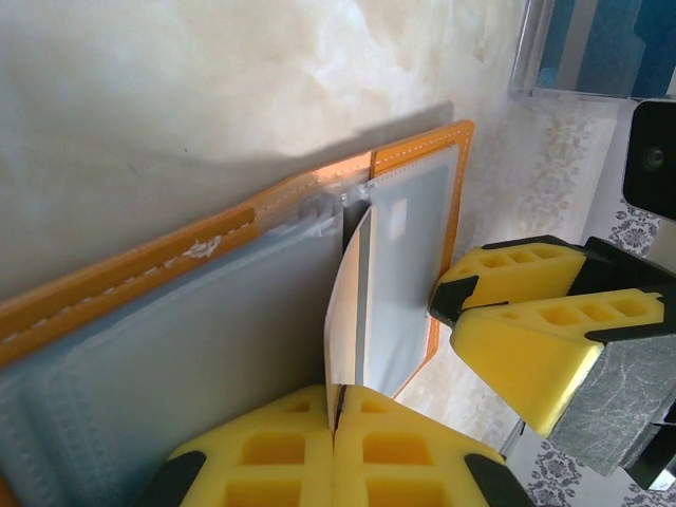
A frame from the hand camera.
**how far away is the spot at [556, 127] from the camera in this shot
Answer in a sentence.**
In this image, the depth of the spot at [556, 127] is roughly 11.4 inches.

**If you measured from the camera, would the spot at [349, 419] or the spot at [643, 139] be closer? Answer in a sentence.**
Comparing how far the spot at [349, 419] and the spot at [643, 139] are from the camera, the nearer is the spot at [349, 419].

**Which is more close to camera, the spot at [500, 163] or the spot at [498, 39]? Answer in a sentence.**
Looking at the spot at [500, 163] and the spot at [498, 39], the camera sits closer to the spot at [498, 39].

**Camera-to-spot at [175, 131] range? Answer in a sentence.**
The z-distance from the camera to the spot at [175, 131] is 2.6 inches.

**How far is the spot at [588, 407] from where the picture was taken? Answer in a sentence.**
The camera is separated from the spot at [588, 407] by 4.8 inches.

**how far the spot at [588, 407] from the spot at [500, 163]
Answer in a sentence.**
In the real scene, the spot at [588, 407] and the spot at [500, 163] are separated by 5.0 inches, point to point.

